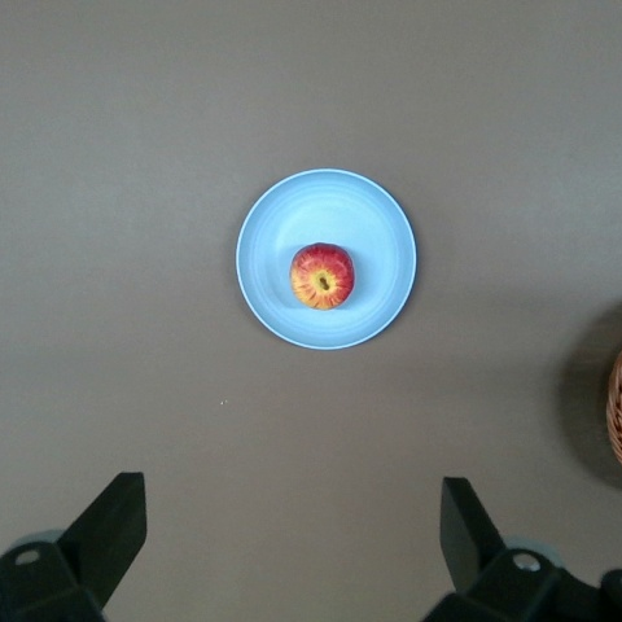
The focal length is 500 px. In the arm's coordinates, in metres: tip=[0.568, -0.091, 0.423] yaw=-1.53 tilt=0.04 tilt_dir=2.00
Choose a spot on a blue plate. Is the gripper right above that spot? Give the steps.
Blue plate: pixel (331, 206)
Spot straight below the gripper: (331, 333)
Gap right in the image: about 0.002 m
Gap up in the image: about 0.143 m
Image right, in the arm's axes = (cos(yaw), sin(yaw)) = (cos(-1.53), sin(-1.53)) = (0.041, -0.999)
Image up, in the arm's axes = (-sin(yaw), cos(yaw)) = (0.999, 0.041)
Move = gap right * image right + gap up * image up = 0.002 * (0.041, -0.999) + 0.143 * (0.999, 0.041) = (0.143, 0.004) m
Goal = tip + move = (0.568, -0.091) + (0.143, 0.004) = (0.711, -0.087) m
Distance to move = sqrt(0.143^2 + 0.004^2) = 0.143 m
Lined up (within 0.02 m)? 0.143 >= 0.02, so no
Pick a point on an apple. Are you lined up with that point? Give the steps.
Apple: pixel (323, 277)
Spot straight below the gripper: (331, 333)
Gap right in the image: about -0.006 m
Gap up in the image: about 0.064 m
Image right, in the arm's axes = (cos(yaw), sin(yaw)) = (cos(-1.53), sin(-1.53)) = (0.041, -0.999)
Image up, in the arm's axes = (-sin(yaw), cos(yaw)) = (0.999, 0.041)
Move = gap right * image right + gap up * image up = -0.006 * (0.041, -0.999) + 0.064 * (0.999, 0.041) = (0.064, 0.009) m
Goal = tip + move = (0.568, -0.091) + (0.064, 0.009) = (0.632, -0.082) m
Distance to move = sqrt(0.064^2 + 0.009^2) = 0.065 m
Lined up (within 0.02 m)? 0.065 >= 0.02, so no
